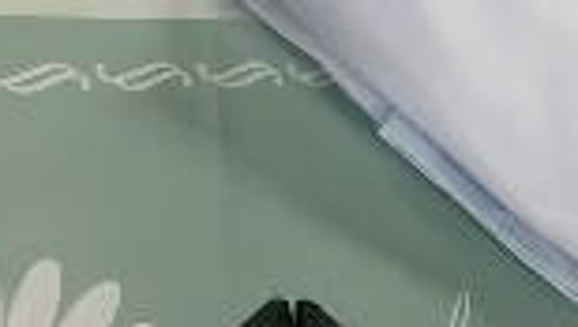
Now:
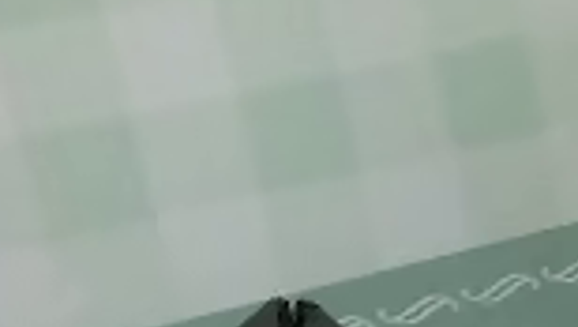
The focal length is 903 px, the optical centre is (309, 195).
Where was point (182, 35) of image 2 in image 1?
out of view
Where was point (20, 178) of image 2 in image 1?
out of view
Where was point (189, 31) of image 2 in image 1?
out of view
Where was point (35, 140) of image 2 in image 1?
out of view
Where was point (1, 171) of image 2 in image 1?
out of view
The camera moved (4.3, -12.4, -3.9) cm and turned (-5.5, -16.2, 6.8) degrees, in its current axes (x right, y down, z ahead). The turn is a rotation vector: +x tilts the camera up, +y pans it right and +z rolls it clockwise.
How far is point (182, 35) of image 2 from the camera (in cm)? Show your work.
Match in image 1: out of view, so can't triangulate
Depth ≈ 31.4 cm
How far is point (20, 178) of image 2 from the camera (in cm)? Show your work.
Match in image 1: out of view, so can't triangulate
Depth ≈ 30.4 cm
